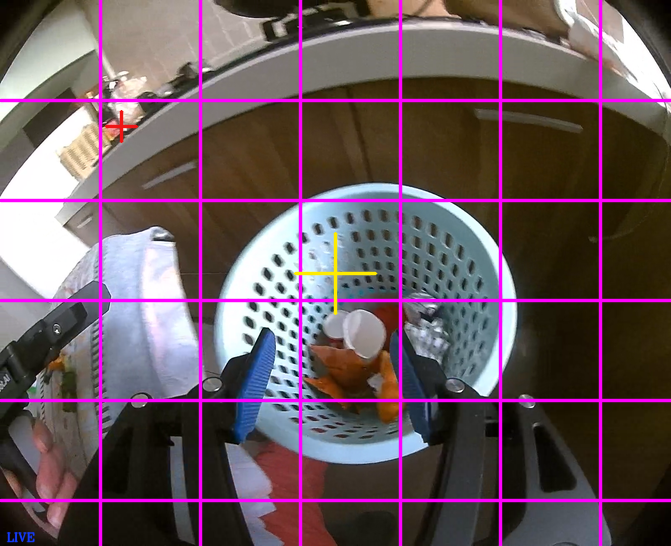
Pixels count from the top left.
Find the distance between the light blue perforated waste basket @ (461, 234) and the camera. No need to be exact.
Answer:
~226 mm.
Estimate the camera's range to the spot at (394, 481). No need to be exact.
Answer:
~448 mm.
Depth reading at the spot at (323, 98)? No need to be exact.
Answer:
~221 mm.
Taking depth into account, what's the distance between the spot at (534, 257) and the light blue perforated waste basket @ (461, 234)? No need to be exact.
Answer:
~268 mm.
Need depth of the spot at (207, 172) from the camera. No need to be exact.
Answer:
~324 mm.
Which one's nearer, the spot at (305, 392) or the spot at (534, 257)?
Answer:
The spot at (305, 392).
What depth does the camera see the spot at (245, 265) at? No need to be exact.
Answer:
~268 mm.
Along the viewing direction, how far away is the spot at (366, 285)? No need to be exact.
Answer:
~405 mm.
